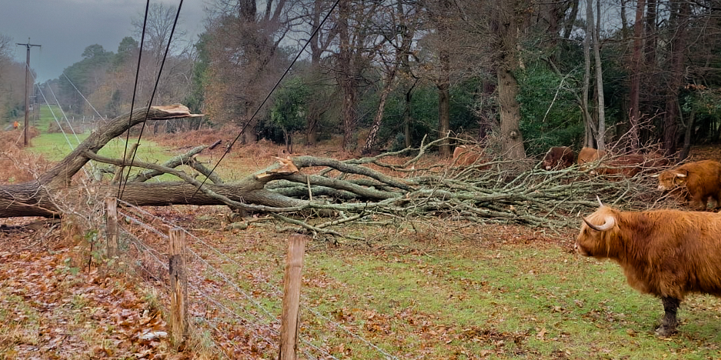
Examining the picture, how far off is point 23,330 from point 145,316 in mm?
1178

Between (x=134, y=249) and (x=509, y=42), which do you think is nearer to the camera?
(x=134, y=249)

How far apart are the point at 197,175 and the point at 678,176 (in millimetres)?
11251

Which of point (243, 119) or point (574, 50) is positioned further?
point (243, 119)

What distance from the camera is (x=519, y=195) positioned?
13330mm

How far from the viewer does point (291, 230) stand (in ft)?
42.2

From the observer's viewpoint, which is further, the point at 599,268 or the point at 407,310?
the point at 599,268

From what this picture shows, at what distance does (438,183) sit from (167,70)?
39.8 m

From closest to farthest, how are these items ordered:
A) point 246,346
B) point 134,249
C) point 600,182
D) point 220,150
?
point 246,346 < point 134,249 < point 600,182 < point 220,150

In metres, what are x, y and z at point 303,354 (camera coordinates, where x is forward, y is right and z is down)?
(6.18, -0.55, 1.72)

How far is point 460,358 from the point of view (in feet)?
20.3

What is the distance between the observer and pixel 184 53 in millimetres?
51405

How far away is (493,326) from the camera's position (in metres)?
7.23

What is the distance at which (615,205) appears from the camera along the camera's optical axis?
48.2 feet

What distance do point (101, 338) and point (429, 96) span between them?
2486 cm

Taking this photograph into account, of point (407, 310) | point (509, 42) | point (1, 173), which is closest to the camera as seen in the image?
point (407, 310)

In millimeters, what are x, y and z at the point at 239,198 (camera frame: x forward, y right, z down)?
(13387, -2563, 390)

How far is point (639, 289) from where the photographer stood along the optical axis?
7252mm

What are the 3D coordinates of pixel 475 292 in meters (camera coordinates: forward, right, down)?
(8.88, 1.67, 1.63)

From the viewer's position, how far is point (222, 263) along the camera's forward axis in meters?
10.5

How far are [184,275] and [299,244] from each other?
92.2 inches

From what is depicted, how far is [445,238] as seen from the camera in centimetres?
1279

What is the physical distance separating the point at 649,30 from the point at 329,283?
1829 cm
